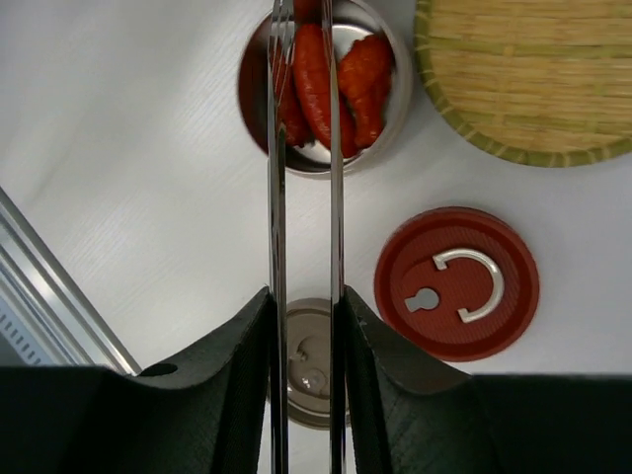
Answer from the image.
The left/right gap between the gripper fingers and the red cap at (x=457, y=286) measures 4 inches to the right.
From the fingertips, the distance to the woven yellow plate at (x=527, y=76) comes to 8 inches.
In the gripper's forward direction, the gap from the tips to the red cap at (x=457, y=286) measures 3 inches.
